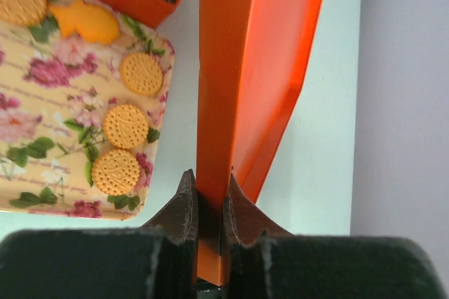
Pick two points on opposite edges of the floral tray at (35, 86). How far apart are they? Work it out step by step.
Actual span ≈ 17.0 cm
Endpoints: (58, 214), (60, 34)
Span in the image = √((60 − 58)² + (214 − 34)²) = 180 px
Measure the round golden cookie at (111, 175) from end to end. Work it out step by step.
Actual span ≈ 4.6 cm
Endpoints: (99, 189), (132, 155)
Span in the image = √((132 − 99)² + (189 − 155)²) = 47 px
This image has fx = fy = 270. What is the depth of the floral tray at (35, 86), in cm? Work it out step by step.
Depth = focal length × actual span ÷ span in the image = 270 × 17.0 ÷ 180 = 25.5 cm
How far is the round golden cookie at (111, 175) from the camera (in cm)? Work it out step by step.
Depth = focal length × actual span ÷ span in the image = 270 × 4.6 ÷ 47 = 26.4 cm
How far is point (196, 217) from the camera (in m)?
0.090
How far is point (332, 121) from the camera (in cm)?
55.9
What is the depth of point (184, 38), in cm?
35.2
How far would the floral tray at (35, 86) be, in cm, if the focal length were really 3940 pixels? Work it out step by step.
Depth = focal length × actual span ÷ span in the image = 3940 × 17.0 ÷ 180 = 372.1 cm
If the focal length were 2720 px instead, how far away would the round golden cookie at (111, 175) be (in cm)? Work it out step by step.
Depth = focal length × actual span ÷ span in the image = 2720 × 4.6 ÷ 47 = 266.2 cm
